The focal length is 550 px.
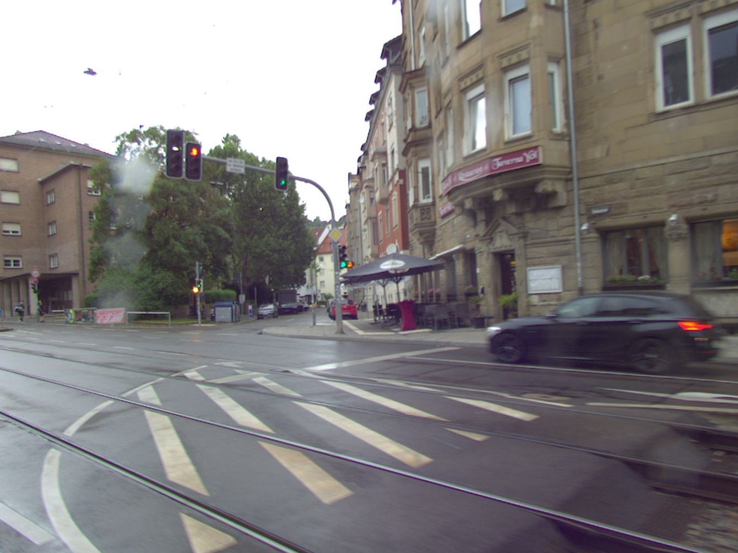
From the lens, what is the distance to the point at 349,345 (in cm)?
1689

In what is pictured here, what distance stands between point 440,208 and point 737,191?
40.6 feet

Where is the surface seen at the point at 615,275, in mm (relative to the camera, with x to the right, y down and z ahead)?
(6715, -9, 15410)

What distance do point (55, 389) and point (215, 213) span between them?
39128 mm

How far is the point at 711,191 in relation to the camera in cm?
1372

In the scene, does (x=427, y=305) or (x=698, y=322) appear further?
(x=427, y=305)

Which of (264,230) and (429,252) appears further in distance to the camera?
(264,230)

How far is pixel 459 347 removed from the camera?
15.2 meters

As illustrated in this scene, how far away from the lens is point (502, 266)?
60.1 ft

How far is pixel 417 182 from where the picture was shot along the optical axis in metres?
26.5

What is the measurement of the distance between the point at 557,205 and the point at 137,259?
3366cm

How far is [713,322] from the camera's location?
29.9 feet

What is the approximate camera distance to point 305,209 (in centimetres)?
7380

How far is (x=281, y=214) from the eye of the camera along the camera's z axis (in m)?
70.8

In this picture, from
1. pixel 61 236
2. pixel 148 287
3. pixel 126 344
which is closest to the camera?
pixel 126 344

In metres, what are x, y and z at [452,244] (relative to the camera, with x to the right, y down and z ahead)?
(3.39, -1.28, 22.73)

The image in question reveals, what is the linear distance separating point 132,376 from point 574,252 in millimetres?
11942

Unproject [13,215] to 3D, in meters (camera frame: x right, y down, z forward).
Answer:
(-37.48, -6.26, 56.92)

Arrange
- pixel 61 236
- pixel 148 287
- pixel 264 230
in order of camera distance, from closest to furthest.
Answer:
pixel 148 287
pixel 61 236
pixel 264 230

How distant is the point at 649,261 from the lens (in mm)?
14982

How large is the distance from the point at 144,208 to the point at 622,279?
1377 inches

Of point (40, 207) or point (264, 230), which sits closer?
point (40, 207)

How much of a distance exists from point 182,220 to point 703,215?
36.9m
